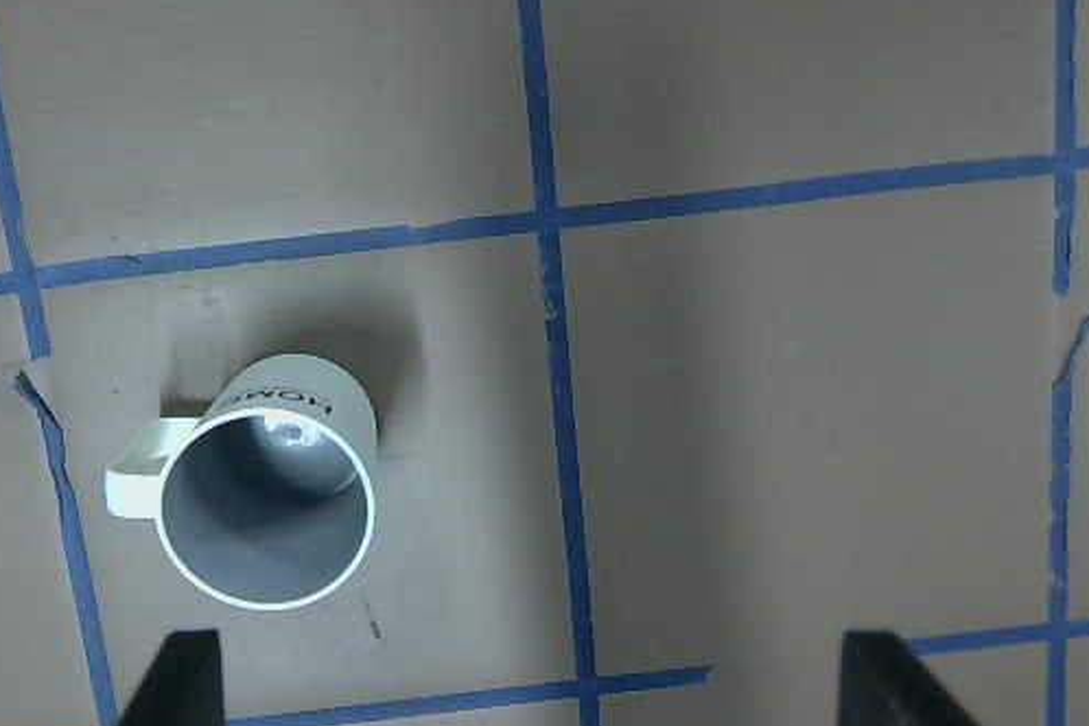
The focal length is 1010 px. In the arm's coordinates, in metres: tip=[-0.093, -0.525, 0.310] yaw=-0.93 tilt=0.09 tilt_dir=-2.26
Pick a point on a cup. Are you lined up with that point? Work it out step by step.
Cup: pixel (256, 497)
Spot straight below the gripper: (458, 287)
Offset right in the image ≈ -0.095 m
Offset up in the image ≈ -0.097 m
Image right, in the arm's axes = (cos(yaw), sin(yaw)) = (cos(-0.93), sin(-0.93)) = (0.598, -0.802)
Image up, in the arm's axes = (-sin(yaw), cos(yaw)) = (0.802, 0.598)
Move = offset right · image right + offset up · image up = -0.095 · (0.598, -0.802) + (-0.097) · (0.802, 0.598) = (-0.135, 0.018) m
Target = tip + move = (-0.093, -0.525) + (-0.135, 0.018) = (-0.228, -0.507) m
Distance to move = √((-0.135)² + 0.018²) = 0.136 m
Lined up (within 0.02 m)? 0.136 ≥ 0.02, so no
